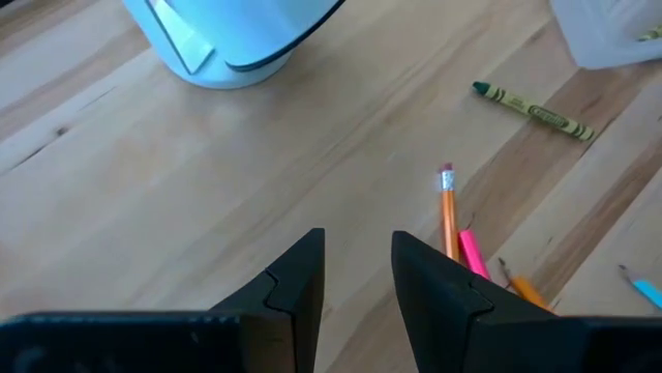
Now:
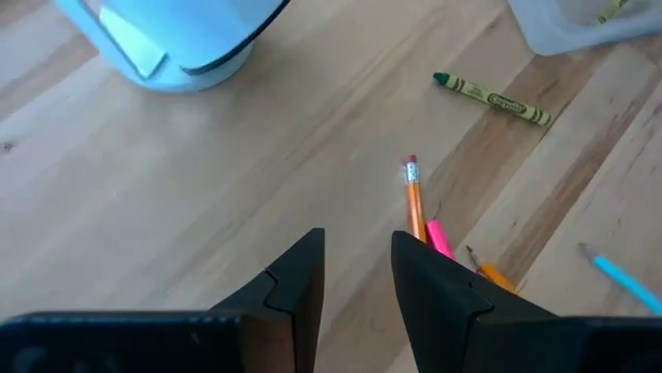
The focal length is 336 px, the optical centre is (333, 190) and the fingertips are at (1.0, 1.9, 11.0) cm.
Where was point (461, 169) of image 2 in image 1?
[497, 181]
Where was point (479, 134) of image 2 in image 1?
[517, 146]
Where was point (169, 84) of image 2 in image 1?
[213, 79]
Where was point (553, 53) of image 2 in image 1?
[599, 67]
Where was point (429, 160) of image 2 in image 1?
[465, 169]
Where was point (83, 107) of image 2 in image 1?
[130, 97]
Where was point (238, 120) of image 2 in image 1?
[276, 119]
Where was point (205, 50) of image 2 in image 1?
[257, 47]
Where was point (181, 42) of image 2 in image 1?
[232, 39]
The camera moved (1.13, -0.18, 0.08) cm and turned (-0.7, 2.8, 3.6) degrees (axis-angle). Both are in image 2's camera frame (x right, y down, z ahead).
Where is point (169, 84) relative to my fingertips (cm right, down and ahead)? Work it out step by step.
In image 1: (213, 79)
Lens distortion: small
Corrected for the turn = (213, 79) rotated by (0.7, -2.8, -3.6) degrees = (187, 81)
Parallax in x = 187 - 169 = 18 px
Pixels from centre = 187 - 333 = -146 px
Depth = (focal length * move right - pixels from centre * move ahead) / parallax = (336 * 1.13 - (-146) * 0.08) / 18 = (379.68 - (-11.68)) / 18 = 391.36 / 18 = 21.7 cm
Right of the camera: about -10.8 cm
Down from the camera: about -7.0 cm
Offset = (right, down, depth) - fingertips = (-10.8, -7.0, 21.7) - (1.0, 1.9, 11.0) = (-11.8, -8.9, 10.7) cm
Would closing now pinch that exact spot? no
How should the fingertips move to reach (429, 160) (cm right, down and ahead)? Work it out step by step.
In image 1: (465, 169)
Lens distortion: small
Corrected for the turn = (465, 169) rotated by (0.7, -2.8, -3.6) degrees = (445, 158)
Parallax in x = 445 - 429 = 16 px
Pixels from centre = 445 - 333 = 112 px
Depth = (focal length * move right - pixels from centre * move ahead) / parallax = (336 * 1.13 - 112 * 0.08) / 16 = (379.68 - 8.96) / 16 = 370.72 / 16 = 23.2 cm
Right of the camera = (x - centre x) * depth / focal length = (429 - 333) * 23.2 / 336 = 6.6 cm
Down from the camera = (y - centre y) * depth / focal length = (160 - 190) * 23.2 / 336 = -2.1 cm
Offset = (right, down, depth) - fingertips = (6.6, -2.1, 23.2) - (1.0, 1.9, 11.0) = (5.6, -4.0, 12.2) cm
Would closing now pinch that exact spot? no
